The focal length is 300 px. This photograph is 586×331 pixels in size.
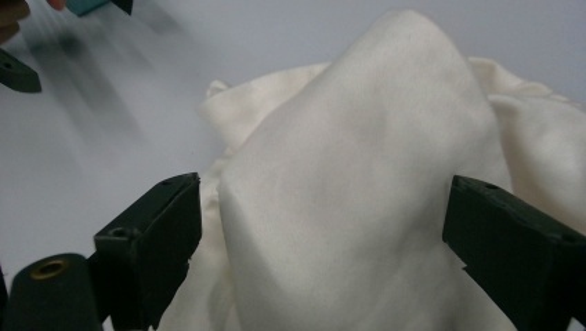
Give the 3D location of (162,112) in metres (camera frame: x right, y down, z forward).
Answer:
(-0.099, -0.040, 0.227)

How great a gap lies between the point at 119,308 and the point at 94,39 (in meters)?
0.306

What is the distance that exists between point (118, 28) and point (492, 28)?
32.5 centimetres

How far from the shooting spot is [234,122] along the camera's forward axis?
209 millimetres

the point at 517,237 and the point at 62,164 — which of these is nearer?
the point at 517,237

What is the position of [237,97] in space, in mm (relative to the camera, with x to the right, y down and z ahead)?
(-40, -49, 214)

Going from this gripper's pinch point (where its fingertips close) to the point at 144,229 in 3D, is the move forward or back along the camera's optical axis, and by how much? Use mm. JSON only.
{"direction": "back", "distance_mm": 50}

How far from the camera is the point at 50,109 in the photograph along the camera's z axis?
244mm

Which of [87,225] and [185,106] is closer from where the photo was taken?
[87,225]

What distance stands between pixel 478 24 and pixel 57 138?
336 millimetres

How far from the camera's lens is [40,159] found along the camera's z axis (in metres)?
0.221

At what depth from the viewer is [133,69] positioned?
0.254 m

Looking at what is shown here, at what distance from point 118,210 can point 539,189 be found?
248 mm

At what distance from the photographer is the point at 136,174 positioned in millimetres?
204

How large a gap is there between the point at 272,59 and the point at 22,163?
203 millimetres

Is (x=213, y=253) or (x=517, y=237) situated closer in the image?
(x=517, y=237)

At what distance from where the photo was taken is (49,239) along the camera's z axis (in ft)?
0.620

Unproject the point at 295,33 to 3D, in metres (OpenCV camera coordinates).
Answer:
(0.002, -0.110, 0.250)

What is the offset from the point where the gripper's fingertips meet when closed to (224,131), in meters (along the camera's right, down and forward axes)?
(-0.056, -0.030, 0.095)

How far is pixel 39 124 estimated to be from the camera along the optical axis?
0.779 ft

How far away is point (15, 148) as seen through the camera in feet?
0.752

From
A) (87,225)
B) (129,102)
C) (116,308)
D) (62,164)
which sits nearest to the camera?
(116,308)

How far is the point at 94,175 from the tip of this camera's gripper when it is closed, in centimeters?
17.4

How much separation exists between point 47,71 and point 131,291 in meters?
0.300

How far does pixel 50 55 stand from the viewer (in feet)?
0.912

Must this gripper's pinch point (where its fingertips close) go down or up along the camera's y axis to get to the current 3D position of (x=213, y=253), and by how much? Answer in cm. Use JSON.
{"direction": "down", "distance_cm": 4.3}

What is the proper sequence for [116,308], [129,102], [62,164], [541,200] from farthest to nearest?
[129,102]
[62,164]
[541,200]
[116,308]
